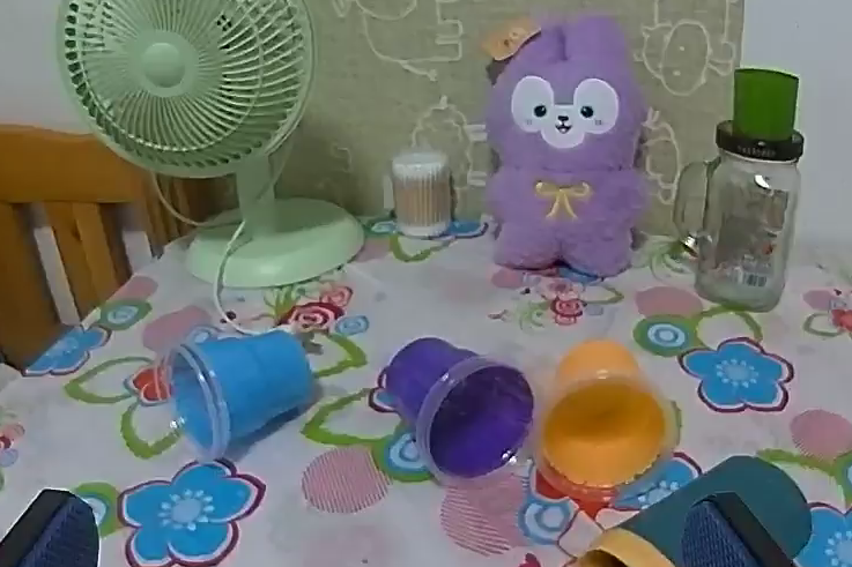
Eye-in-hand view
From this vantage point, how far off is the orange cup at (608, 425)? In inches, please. 15.1 in from the camera.
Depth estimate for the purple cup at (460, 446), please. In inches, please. Roughly 15.9 in.
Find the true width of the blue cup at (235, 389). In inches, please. Approximately 2.6 in.
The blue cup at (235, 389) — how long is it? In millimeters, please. It comes to about 93 mm.
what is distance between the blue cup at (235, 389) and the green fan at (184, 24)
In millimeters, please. They're about 273 mm apart.
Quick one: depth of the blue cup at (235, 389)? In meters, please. That's 0.405 m.
